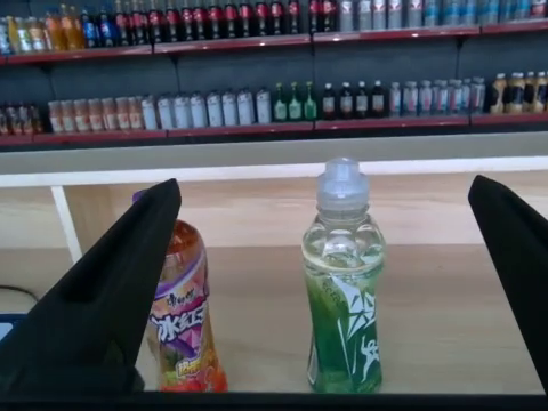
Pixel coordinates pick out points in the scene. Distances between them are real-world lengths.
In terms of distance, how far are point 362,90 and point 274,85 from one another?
45.8 cm

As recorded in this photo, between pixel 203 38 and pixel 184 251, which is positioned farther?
pixel 203 38

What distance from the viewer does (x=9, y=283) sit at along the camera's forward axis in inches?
23.02

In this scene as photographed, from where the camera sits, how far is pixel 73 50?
1.873 meters

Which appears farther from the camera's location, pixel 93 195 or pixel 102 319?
pixel 93 195

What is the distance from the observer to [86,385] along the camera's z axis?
6.1 cm

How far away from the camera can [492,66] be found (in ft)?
5.607

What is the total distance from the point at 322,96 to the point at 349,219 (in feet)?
5.537

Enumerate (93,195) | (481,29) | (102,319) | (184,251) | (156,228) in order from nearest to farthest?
(102,319) → (156,228) → (184,251) → (93,195) → (481,29)

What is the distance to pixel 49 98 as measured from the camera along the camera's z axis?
2.153m

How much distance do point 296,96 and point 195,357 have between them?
1.660m

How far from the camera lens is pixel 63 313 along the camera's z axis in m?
0.074

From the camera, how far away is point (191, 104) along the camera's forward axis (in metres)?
1.899

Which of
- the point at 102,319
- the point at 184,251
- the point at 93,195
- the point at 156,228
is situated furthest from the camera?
the point at 93,195

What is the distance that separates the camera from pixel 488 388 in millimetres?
317

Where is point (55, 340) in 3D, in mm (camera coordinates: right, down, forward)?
(-39, 24, 68)

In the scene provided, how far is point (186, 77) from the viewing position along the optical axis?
6.561ft

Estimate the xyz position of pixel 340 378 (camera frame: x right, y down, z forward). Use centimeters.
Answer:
(5.4, 14.1, 29.8)

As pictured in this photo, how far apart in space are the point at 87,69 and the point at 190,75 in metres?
0.561

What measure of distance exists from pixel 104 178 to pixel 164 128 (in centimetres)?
155.0

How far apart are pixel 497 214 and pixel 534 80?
185.0 centimetres

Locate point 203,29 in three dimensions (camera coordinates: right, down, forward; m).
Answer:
(-0.336, -0.846, 1.806)

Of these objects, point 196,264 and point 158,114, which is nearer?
point 196,264
